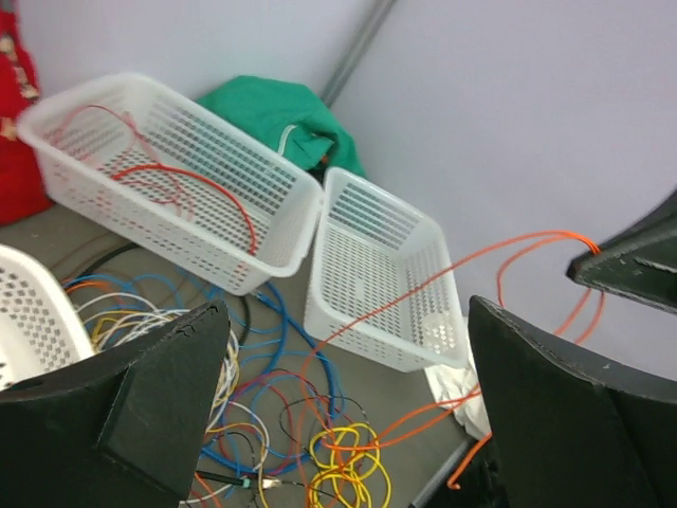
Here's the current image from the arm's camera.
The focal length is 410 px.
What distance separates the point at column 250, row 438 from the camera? Maybe 47.1 cm.
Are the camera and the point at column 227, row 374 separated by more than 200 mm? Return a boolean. True
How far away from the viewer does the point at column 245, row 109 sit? 72.9 cm or so.
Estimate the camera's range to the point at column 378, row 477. Estimated at 52.5 cm.
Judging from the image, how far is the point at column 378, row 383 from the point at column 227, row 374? They're about 23.7 cm apart.
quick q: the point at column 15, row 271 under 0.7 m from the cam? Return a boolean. True
